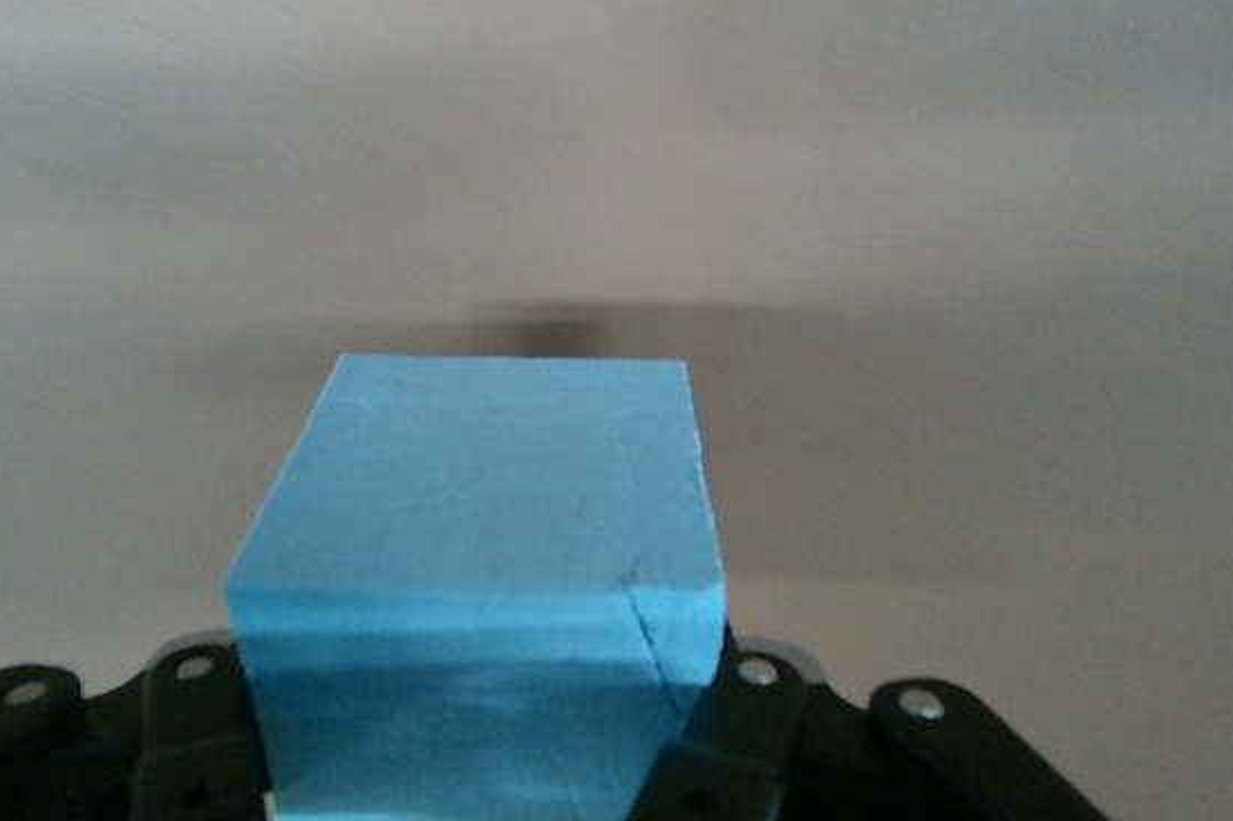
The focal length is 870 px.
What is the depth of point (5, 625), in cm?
22.8
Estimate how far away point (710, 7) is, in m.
0.16
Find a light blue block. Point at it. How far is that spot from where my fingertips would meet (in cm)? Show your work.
Where the fingertips would meet: at (503, 621), depth ≈ 16.4 cm
Light blue block: at (477, 576), depth ≈ 10.8 cm
Forward = object depth - fingertip depth = 10.8 - 16.4 = -5.6 cm
Right of the fingertips ≈ 0.0 cm
Down from the fingertips ≈ -2.7 cm
Total distance = √(forward² + right² + down²) = √((-5.6)² + 0.0² + (-2.7)²) = 6.2 cm
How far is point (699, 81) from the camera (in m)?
0.17
